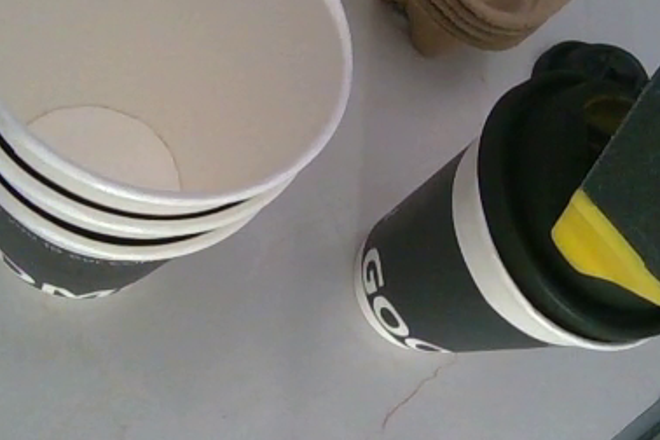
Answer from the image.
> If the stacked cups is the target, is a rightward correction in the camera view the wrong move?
yes
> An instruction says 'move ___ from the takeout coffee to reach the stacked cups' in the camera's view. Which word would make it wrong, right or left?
right
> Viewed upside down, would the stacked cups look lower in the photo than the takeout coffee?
yes
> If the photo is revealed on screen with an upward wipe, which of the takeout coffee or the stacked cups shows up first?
the takeout coffee
